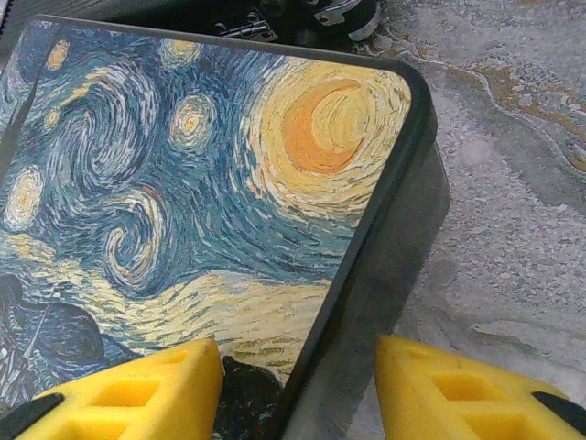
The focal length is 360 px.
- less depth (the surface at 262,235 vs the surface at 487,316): the surface at 262,235
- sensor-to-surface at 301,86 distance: 0.099 meters
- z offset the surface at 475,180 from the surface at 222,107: 0.042 meters
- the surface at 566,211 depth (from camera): 0.134 meters
